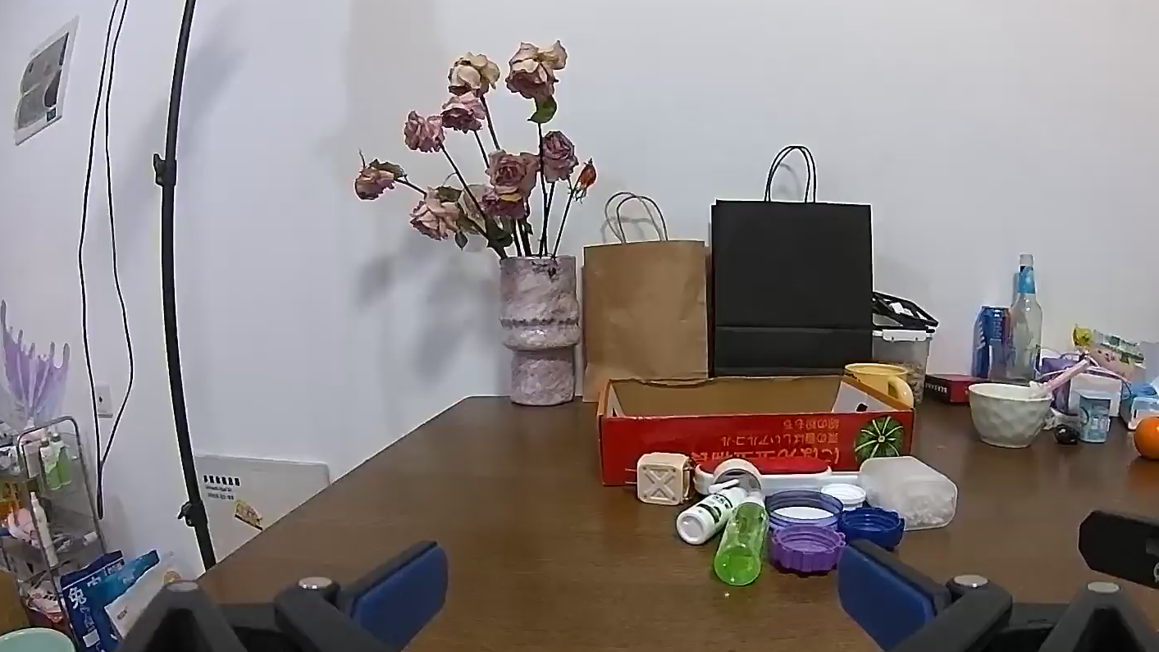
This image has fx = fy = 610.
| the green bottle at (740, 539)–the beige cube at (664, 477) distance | 14.4 centimetres |
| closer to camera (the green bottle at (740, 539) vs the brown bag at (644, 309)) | the green bottle |
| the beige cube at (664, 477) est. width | 5.0 centimetres |
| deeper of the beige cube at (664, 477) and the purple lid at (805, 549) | the beige cube |
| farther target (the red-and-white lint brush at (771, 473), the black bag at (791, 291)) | the black bag |
